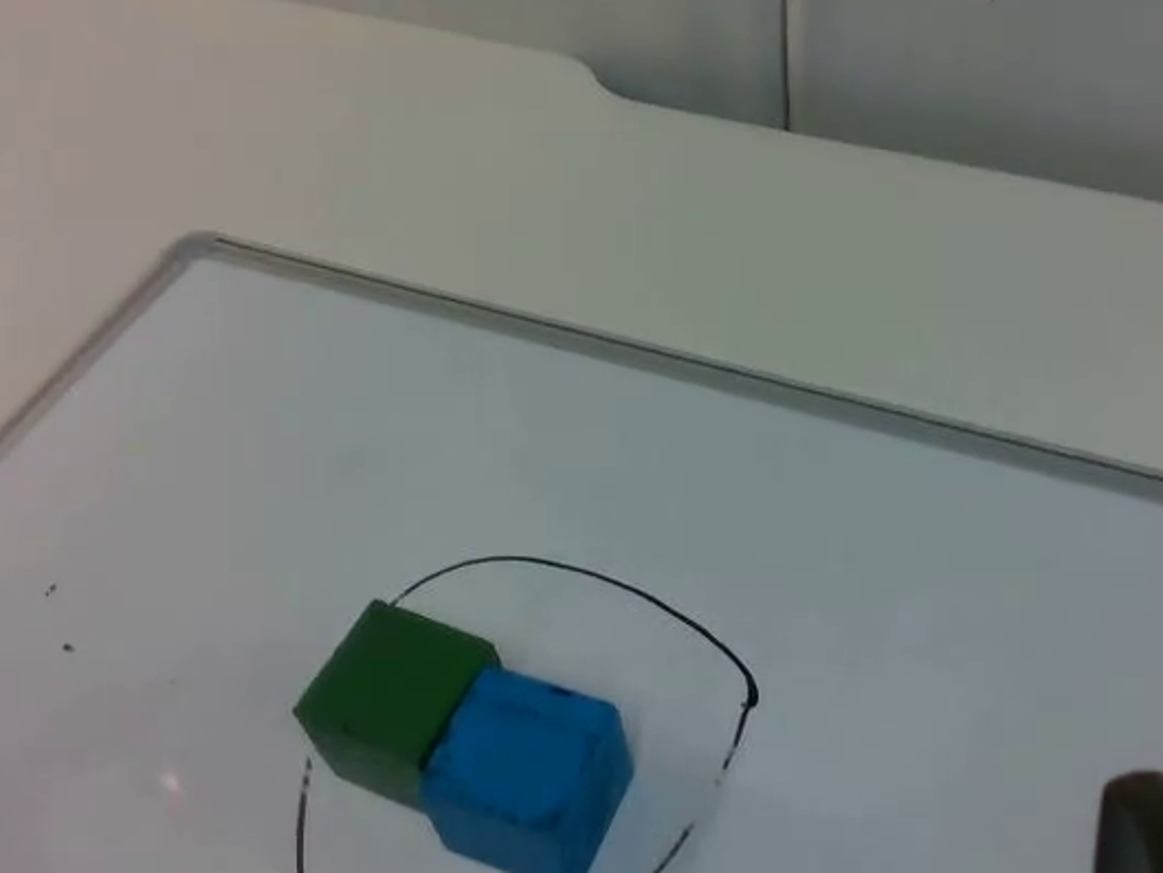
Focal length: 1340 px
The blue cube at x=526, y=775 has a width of 65 millimetres.
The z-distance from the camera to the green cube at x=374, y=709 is 442 millimetres.
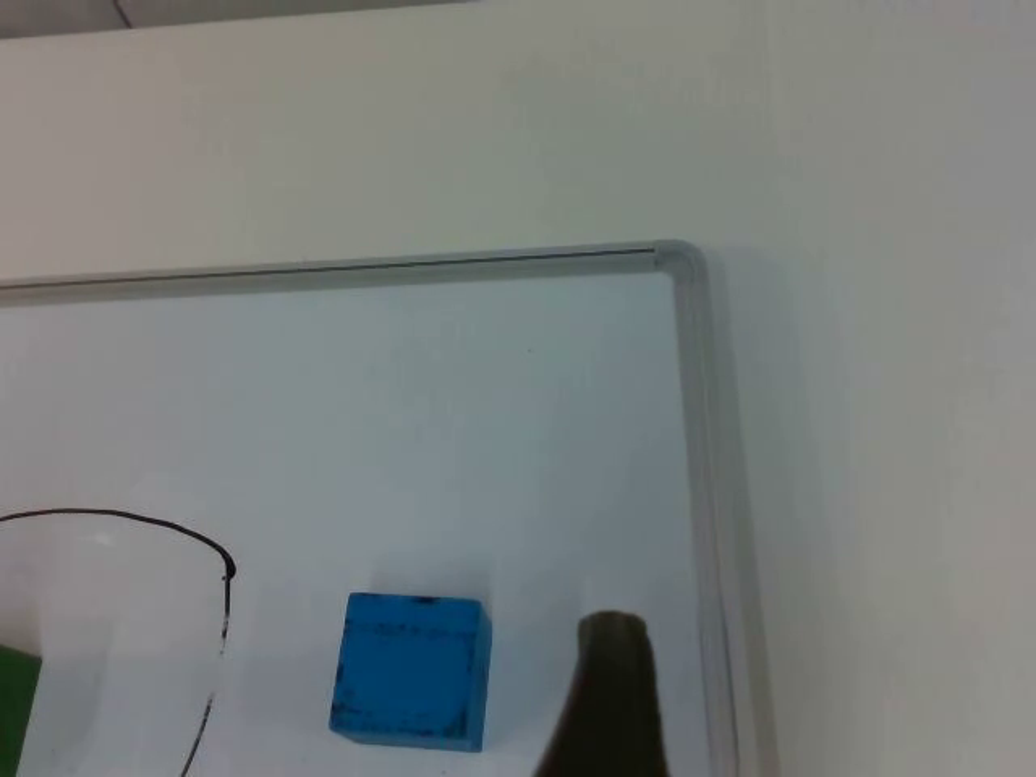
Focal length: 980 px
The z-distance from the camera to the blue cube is 356 millimetres.
